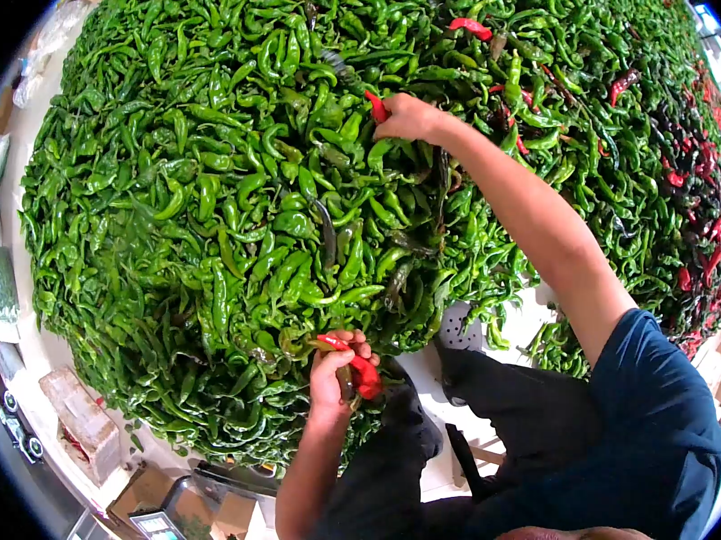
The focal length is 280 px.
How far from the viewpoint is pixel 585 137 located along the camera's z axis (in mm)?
356

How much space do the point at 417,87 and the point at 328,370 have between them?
475 mm

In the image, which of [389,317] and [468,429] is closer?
[389,317]

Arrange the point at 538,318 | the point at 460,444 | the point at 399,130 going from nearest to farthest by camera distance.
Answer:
the point at 399,130, the point at 460,444, the point at 538,318

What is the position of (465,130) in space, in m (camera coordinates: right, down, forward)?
(0.130, -0.177, 0.298)

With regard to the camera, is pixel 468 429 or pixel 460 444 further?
pixel 468 429

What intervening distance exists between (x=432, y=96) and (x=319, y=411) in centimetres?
53.6

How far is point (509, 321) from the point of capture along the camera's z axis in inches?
22.63

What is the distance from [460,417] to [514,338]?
253 mm

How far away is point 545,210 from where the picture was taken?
0.834 feet

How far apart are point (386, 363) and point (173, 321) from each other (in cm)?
45.5

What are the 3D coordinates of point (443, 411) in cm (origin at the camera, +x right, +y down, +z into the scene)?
(20.7, 36.5, 62.0)

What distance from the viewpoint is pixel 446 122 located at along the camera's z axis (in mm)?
306

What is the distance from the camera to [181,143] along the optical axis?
1.259ft

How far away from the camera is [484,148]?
0.947ft

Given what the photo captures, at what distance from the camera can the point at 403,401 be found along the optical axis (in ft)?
1.790

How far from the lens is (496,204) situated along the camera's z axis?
0.312 meters

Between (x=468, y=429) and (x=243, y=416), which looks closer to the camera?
(x=243, y=416)

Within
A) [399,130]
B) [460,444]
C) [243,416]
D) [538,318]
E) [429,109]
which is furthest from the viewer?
[538,318]

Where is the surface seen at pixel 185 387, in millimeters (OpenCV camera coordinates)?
(-284, 185, 350)

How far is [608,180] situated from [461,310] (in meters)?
0.437

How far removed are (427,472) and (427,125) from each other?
2.755ft

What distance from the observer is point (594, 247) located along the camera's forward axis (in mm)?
224
